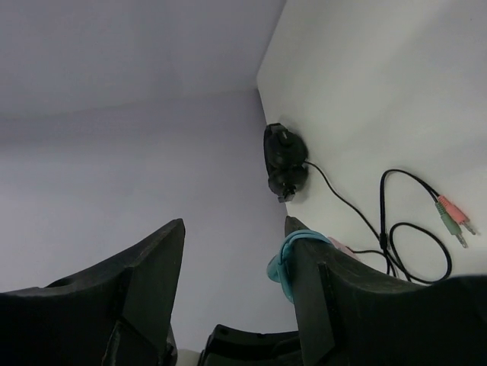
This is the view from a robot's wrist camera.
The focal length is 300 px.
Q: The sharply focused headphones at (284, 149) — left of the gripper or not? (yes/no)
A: No.
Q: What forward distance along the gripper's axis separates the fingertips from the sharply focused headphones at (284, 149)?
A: 328 mm.
